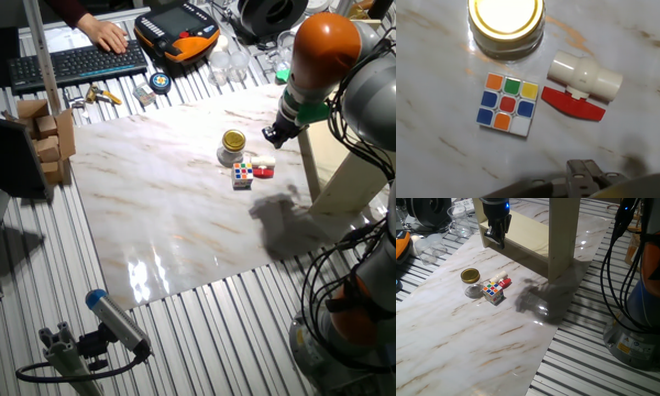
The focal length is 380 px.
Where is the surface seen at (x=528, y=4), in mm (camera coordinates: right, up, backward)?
(1, 89, -354)

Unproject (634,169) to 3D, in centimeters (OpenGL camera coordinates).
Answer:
(12.1, -8.0, -44.7)

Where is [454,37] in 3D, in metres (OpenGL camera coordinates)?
(-0.085, 0.072, -0.439)

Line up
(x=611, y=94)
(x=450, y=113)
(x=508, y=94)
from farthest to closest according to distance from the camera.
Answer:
(x=450, y=113) → (x=611, y=94) → (x=508, y=94)

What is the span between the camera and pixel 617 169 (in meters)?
0.447

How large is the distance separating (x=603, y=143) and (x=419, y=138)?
0.692 feet

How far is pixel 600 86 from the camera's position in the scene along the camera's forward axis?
0.411m

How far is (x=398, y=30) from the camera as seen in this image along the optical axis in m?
0.437

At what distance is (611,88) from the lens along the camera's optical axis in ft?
1.344

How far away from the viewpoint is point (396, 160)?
1.438 feet

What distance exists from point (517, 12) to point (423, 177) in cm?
21.8

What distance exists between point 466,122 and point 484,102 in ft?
0.212

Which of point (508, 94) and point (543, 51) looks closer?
point (508, 94)

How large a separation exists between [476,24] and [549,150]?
173 millimetres

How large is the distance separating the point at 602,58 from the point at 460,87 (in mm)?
167

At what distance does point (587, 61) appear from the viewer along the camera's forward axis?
41.6cm

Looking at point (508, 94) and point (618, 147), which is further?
point (618, 147)

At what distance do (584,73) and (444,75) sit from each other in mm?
159

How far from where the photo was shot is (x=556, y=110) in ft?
1.455

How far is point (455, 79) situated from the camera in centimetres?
43.9

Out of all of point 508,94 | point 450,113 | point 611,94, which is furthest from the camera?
point 450,113

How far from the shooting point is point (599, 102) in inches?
17.49

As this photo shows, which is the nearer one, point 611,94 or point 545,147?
point 611,94
